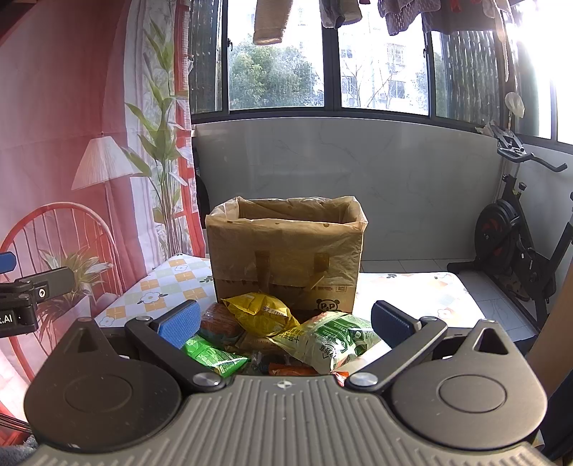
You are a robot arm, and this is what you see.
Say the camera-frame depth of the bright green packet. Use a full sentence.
The camera depth at the bright green packet is 38.1 centimetres.
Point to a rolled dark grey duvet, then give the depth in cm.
I can't see the rolled dark grey duvet here.
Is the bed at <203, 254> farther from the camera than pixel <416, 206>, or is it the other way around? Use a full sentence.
I'd need a view that shows the bed, and this one doesn't.
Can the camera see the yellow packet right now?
Yep
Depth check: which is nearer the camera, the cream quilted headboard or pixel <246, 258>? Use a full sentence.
I don't see any cream quilted headboard in this image.
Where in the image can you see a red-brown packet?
<218, 322>
